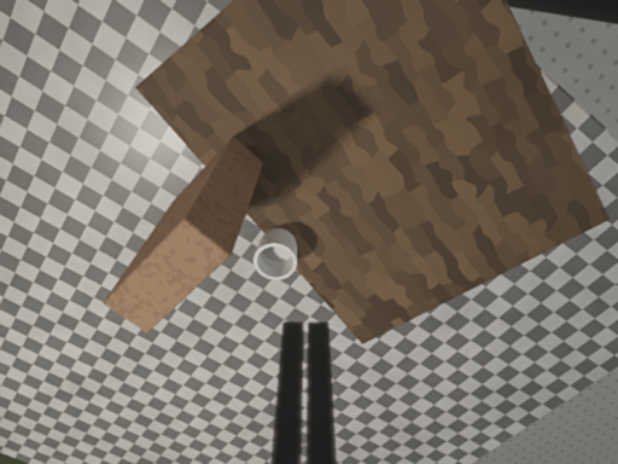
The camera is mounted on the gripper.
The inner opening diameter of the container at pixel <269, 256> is 2.8 cm.
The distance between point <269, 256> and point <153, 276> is 14.5 cm.
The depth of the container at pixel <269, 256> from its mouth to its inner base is 2.1 cm.
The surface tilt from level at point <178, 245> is 0°.
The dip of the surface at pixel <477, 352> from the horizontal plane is 0°.
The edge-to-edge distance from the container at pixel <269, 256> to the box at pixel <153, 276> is 3.9 cm.
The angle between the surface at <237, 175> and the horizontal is 90°.
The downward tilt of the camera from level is 61°.
